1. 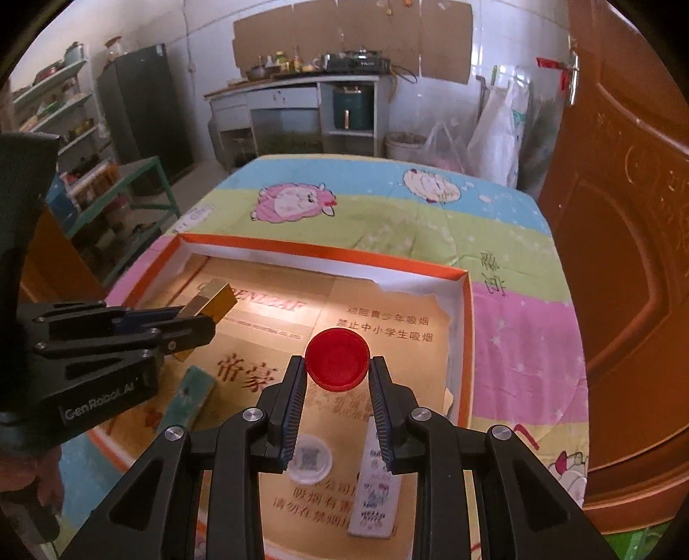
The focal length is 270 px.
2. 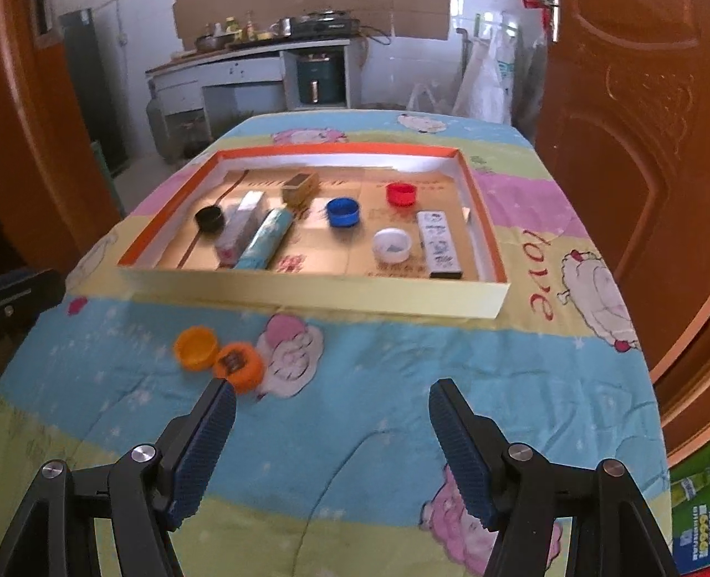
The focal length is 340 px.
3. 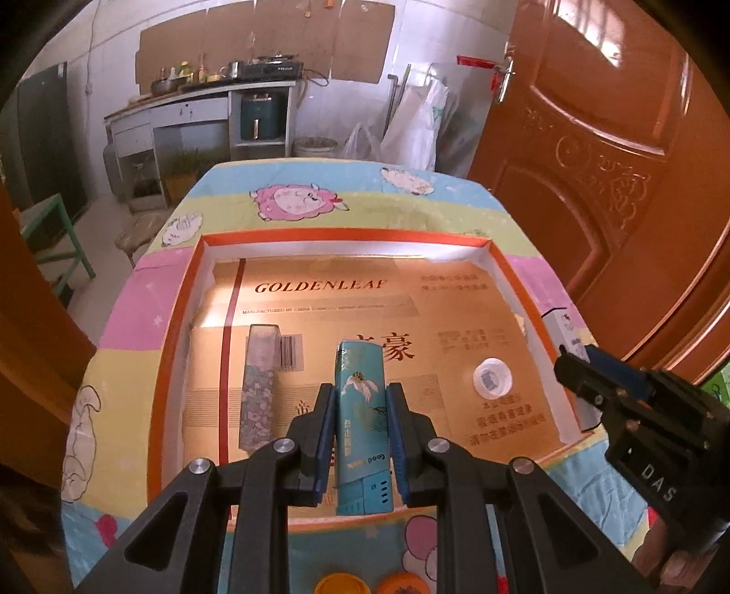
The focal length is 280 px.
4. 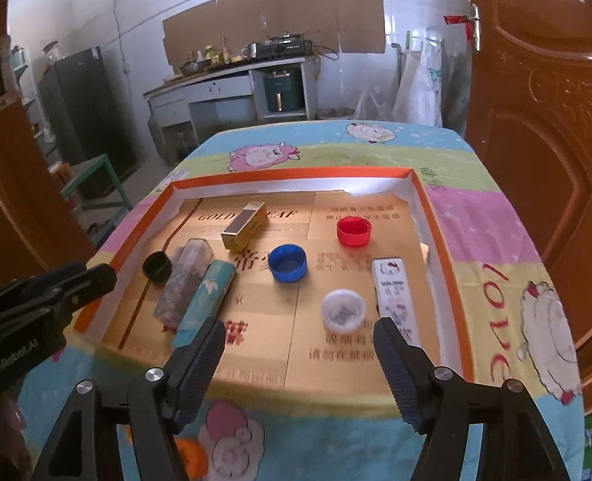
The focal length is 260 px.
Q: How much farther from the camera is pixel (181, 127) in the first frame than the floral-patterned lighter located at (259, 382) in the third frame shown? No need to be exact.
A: 1.76 m.
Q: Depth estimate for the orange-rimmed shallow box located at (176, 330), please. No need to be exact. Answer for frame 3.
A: Approximately 0.17 m.
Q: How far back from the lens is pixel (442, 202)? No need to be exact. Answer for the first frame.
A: Approximately 0.32 m.
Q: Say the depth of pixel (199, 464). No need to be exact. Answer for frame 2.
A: Approximately 0.07 m.
